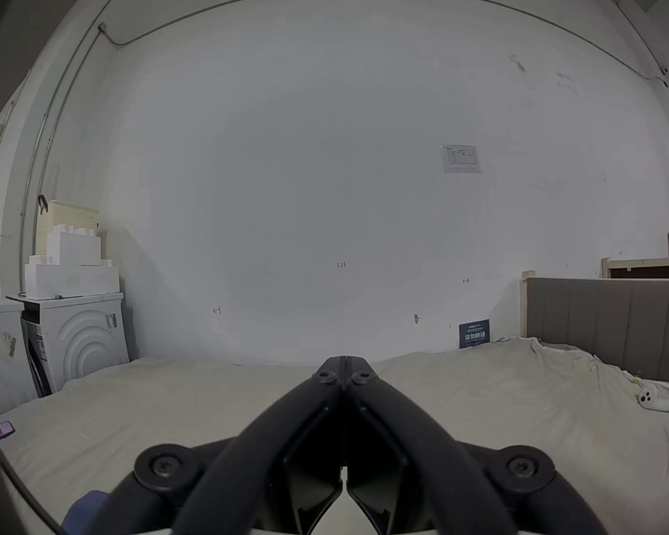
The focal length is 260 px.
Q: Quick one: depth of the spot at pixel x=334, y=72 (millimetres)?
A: 1215 millimetres
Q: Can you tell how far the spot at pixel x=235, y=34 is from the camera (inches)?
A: 49.0 inches
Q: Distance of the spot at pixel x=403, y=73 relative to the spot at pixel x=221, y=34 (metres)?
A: 1.369 metres
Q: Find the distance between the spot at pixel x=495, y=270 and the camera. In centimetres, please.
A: 116.9 centimetres
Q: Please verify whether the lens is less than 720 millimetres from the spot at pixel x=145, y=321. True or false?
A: False
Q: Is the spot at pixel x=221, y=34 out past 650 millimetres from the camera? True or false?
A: True
